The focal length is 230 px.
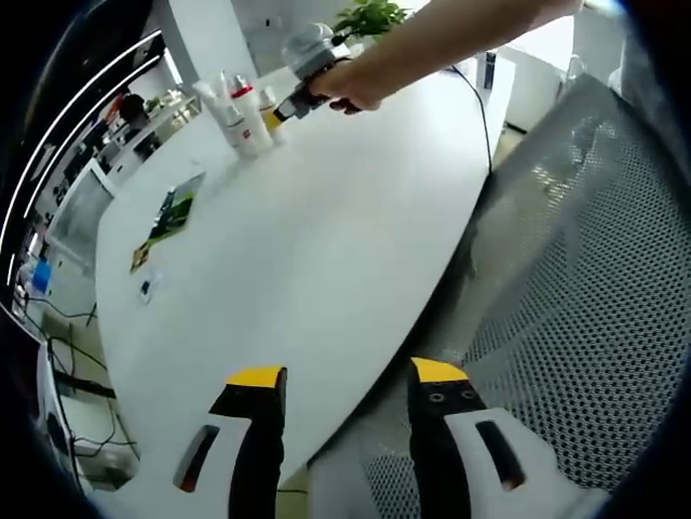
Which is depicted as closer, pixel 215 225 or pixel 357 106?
pixel 357 106

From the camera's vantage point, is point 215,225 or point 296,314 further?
point 215,225

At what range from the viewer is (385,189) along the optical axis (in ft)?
0.90

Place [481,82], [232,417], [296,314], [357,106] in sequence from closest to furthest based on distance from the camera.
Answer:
[232,417] → [296,314] → [357,106] → [481,82]

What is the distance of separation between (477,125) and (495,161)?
0.409 ft

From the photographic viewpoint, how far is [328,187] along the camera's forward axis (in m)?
0.29

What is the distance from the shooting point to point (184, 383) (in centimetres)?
18.5

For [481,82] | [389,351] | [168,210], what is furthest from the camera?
[481,82]

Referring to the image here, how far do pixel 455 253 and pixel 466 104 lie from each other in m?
0.42

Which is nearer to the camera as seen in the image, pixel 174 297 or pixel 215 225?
pixel 174 297

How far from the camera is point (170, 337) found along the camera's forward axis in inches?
8.49

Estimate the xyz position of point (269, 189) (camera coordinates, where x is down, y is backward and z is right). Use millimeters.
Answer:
(-102, -311, -118)

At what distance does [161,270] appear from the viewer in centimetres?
27.5

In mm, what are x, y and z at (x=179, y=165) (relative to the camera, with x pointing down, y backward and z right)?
(-252, -456, -461)

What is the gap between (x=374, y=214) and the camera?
258 millimetres

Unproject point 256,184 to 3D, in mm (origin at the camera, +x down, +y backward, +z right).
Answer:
(-117, -325, -146)

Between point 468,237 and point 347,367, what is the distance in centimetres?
18.8

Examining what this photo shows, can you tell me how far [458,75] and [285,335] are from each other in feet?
2.92

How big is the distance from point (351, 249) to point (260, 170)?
0.23 metres

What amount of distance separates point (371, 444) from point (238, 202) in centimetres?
34.7

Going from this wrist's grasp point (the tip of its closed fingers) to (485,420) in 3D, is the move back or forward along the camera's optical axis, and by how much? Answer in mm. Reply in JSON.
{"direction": "back", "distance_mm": 71}

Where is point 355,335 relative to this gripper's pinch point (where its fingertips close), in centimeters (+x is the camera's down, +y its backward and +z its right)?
(1.7, -7.0, 0.8)

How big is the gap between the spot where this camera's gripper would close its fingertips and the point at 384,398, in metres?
0.09

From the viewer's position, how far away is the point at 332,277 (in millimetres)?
226

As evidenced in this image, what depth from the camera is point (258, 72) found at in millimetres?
2324

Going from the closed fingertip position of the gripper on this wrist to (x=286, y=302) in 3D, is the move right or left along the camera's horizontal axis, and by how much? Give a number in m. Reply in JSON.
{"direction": "left", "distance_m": 0.060}

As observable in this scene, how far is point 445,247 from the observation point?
0.22m
